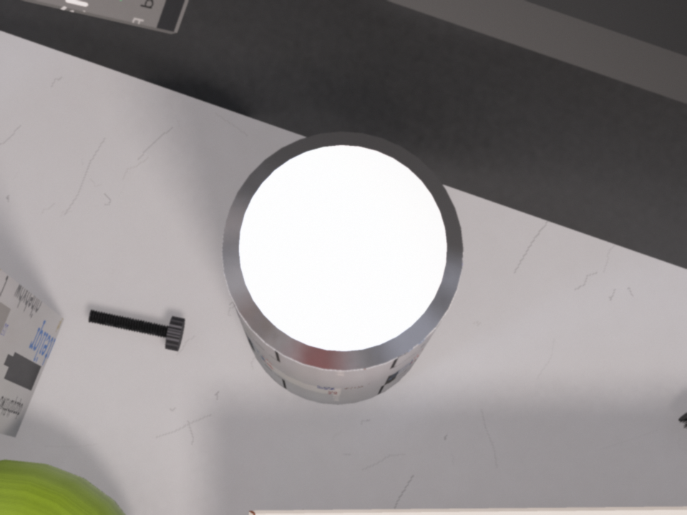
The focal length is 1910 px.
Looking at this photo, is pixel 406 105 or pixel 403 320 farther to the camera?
pixel 406 105

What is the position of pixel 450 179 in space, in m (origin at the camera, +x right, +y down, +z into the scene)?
(0.030, -0.022, 0.541)

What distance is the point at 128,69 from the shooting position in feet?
1.794

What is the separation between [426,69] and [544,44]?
0.050 metres

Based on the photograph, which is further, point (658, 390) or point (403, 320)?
point (658, 390)

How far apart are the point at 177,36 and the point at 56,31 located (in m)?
0.059

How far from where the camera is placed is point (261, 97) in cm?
52.1

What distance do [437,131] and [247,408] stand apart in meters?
0.107

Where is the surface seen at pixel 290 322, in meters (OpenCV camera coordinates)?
(-0.012, 0.014, 0.412)

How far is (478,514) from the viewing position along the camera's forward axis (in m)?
0.462

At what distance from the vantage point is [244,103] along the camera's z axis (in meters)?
0.537

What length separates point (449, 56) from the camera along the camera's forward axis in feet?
1.349

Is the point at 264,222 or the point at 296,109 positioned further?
the point at 296,109

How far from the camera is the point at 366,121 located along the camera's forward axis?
1.654 feet

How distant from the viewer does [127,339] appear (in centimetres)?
54.6

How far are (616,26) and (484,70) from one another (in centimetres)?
15.5

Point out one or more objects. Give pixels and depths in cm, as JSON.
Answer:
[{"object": "bolt", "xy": [144, 327], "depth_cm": 54.0}]

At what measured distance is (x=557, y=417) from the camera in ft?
1.785
